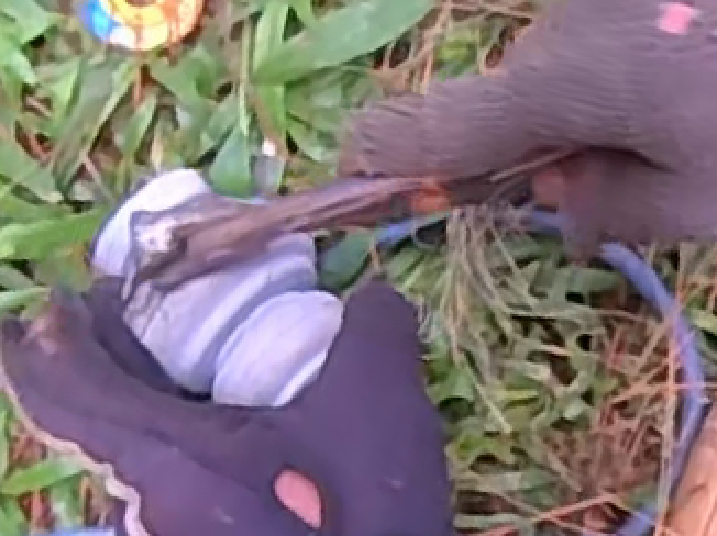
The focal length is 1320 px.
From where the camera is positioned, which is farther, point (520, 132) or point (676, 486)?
point (676, 486)

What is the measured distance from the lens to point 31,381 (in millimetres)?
429

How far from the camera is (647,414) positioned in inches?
19.28

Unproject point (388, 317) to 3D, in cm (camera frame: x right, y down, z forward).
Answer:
(1.0, 1.7, 46.1)

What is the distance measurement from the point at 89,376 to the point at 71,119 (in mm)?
129

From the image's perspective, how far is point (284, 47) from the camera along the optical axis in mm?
508

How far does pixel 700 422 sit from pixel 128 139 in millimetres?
246

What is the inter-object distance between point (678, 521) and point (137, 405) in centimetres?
19.2

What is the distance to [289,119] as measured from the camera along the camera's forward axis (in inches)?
20.29

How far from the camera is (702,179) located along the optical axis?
0.354 m

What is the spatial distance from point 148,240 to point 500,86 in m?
0.127

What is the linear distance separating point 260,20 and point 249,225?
122mm

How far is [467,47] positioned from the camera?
0.521 meters

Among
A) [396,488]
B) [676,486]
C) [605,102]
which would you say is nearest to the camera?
[605,102]

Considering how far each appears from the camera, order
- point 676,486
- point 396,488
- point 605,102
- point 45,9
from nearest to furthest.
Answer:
point 605,102, point 396,488, point 676,486, point 45,9

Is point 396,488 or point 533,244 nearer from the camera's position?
point 396,488

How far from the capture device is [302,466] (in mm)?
402

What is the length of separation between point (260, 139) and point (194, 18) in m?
0.062

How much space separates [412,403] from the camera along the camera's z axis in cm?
41.8

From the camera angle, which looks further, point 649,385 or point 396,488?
point 649,385

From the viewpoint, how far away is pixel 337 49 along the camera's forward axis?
1.633ft

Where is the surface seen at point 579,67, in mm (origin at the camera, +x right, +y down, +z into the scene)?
(59, -54, 352)

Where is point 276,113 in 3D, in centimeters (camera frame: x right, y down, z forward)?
(-3.2, -6.0, 51.6)
